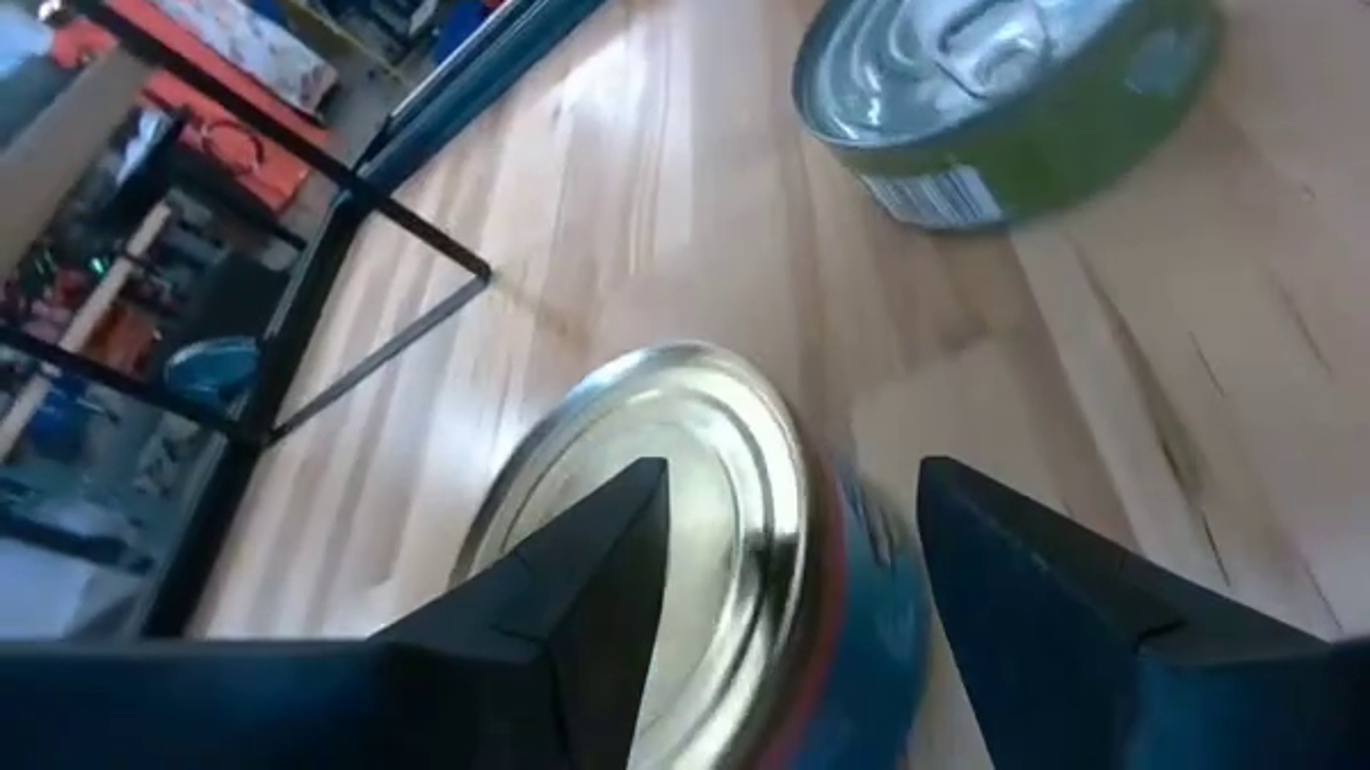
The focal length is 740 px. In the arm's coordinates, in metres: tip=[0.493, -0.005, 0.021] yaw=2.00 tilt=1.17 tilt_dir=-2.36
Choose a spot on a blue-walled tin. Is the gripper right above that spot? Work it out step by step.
Blue-walled tin: pixel (686, 547)
Where the gripper would land: (804, 493)
Gap right in the image ≈ -0.018 m
Gap up in the image ≈ -0.006 m
Image right, in the arm's axes = (cos(yaw), sin(yaw)) = (cos(2.00), sin(2.00)) = (-0.416, 0.909)
Image up, in the arm's axes = (-sin(yaw), cos(yaw)) = (-0.909, -0.416)
Move = gap right · image right + gap up · image up = -0.018 · (-0.416, 0.909) + (-0.006) · (-0.909, -0.416) = (0.013, -0.014) m
Target = tip + move = (0.493, -0.005) + (0.013, -0.014) = (0.506, -0.019) m
Length of the move = √(0.013² + (-0.014)²) = 0.019 m
Lined up (within 0.02 m)? 0.019 < 0.02, so yes
